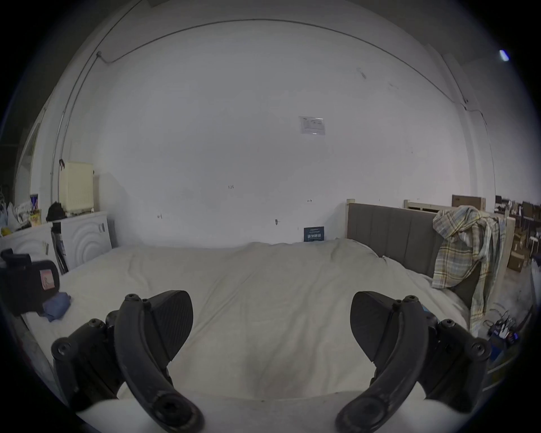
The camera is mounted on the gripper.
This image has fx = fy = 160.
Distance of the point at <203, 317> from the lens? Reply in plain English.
From the lens, the point at <203, 317> is about 42.7cm away.
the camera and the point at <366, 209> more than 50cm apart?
Yep.
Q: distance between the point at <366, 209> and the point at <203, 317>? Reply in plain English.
The distance from the point at <366, 209> to the point at <203, 317> is 108.0cm.
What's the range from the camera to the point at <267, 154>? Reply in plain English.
From where the picture was taken, the point at <267, 154> is about 118.2cm away.
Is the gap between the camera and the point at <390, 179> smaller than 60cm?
Nope.
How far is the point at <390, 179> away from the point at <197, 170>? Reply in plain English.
The Euclidean distance from the point at <390, 179> to the point at <197, 170> measures 179.1cm.
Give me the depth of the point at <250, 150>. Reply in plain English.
The depth of the point at <250, 150> is 116.6cm.
